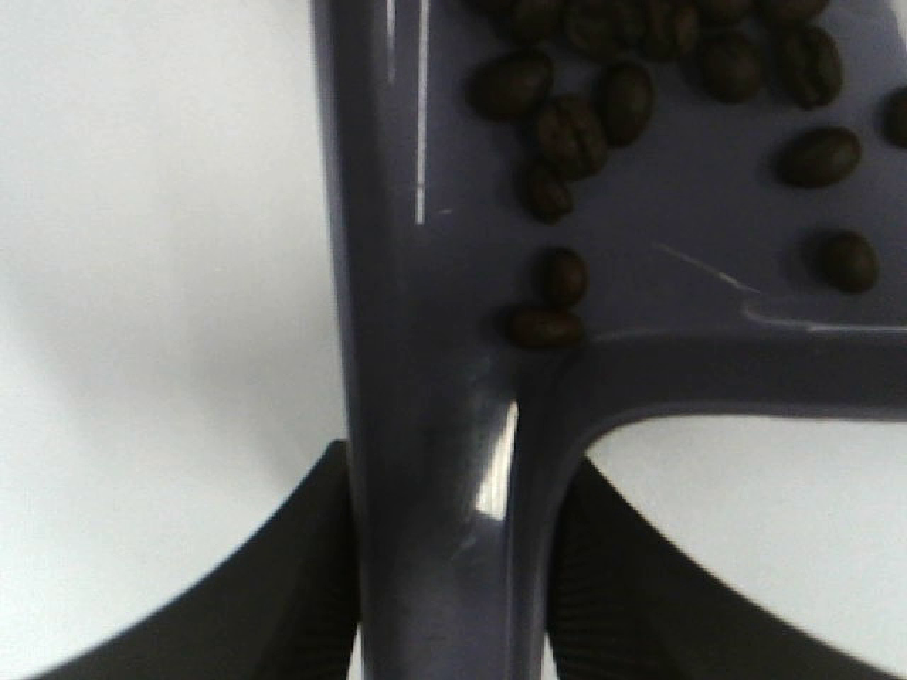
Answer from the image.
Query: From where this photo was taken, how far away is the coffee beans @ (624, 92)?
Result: Depth: 10.6 cm.
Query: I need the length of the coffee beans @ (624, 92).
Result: Looks like 1.2 cm.
